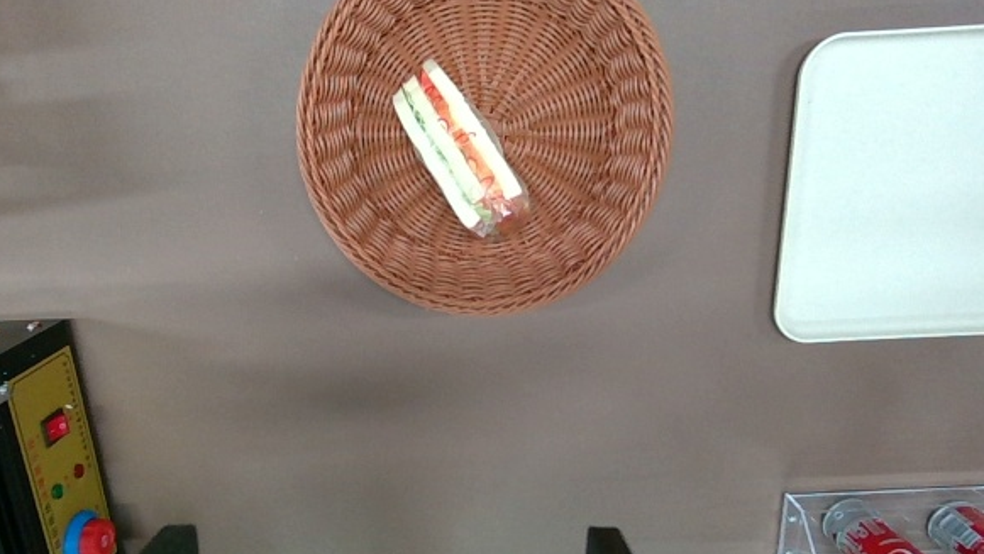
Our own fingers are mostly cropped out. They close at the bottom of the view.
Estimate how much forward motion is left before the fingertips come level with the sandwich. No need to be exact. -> 0.34 metres
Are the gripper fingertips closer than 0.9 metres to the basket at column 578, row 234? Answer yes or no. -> yes
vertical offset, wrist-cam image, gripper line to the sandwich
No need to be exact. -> 0.13 metres up
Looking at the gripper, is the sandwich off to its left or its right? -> right
